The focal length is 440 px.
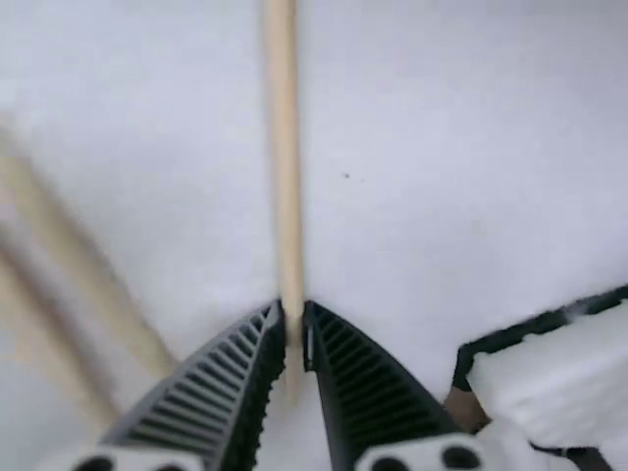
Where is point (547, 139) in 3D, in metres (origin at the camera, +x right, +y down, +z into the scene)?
(0.055, -0.023, 0.105)

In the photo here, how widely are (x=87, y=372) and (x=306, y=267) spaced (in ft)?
0.239

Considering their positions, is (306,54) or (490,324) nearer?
(306,54)

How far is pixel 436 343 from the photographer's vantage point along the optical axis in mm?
132

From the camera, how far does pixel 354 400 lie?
0.095 meters

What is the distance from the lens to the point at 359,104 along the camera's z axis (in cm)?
9.7

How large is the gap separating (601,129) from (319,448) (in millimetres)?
130

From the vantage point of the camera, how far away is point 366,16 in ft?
0.292

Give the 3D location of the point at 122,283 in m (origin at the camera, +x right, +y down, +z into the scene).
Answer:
(-0.050, 0.012, 0.116)

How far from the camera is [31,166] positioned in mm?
101

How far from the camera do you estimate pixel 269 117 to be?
0.099 metres

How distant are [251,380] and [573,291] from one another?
94mm

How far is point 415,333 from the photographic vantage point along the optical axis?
12.9 cm

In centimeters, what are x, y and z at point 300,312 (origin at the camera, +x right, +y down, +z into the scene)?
(-0.4, 2.0, 12.0)

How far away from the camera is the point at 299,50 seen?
92 millimetres

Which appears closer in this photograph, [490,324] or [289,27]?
[289,27]

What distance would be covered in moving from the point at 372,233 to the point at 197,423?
0.193 ft

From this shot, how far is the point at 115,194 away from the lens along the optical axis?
104 mm

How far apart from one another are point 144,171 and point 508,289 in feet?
0.329

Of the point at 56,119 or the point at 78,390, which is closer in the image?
the point at 56,119

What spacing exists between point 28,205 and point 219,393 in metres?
0.063
